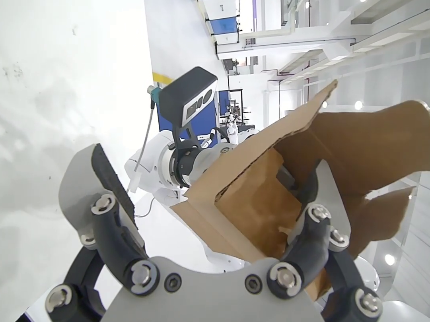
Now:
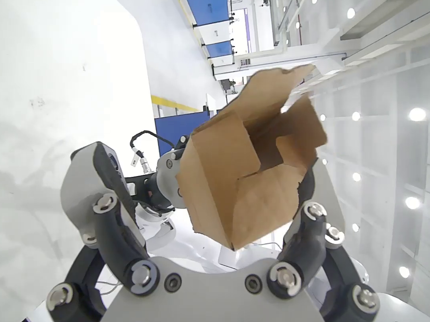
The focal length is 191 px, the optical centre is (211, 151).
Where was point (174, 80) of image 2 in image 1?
[174, 56]
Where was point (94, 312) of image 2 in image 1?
on the gripper
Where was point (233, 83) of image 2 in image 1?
[236, 63]
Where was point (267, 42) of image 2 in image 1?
[274, 21]
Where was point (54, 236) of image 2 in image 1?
[38, 230]
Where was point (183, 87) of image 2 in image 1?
[184, 65]
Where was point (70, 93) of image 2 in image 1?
[55, 60]
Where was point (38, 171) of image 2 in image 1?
[15, 155]
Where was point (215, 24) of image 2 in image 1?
out of view
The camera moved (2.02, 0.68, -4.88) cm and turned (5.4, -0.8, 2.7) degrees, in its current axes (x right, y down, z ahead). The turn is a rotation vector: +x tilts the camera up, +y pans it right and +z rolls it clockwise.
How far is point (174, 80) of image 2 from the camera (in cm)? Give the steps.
Match in image 1: (174, 56)
Lens distortion: small
Corrected for the turn = (174, 56) rotated by (-5.4, 0.8, -2.7) degrees = (174, 79)
Parallax in y = 79 - 80 = -1 px, too small to triangulate
Estimated depth ≈ 307.7 cm
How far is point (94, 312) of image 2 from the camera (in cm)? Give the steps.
Match in image 1: it moves with the camera, so can't triangulate
Estimated depth ≈ 6.5 cm
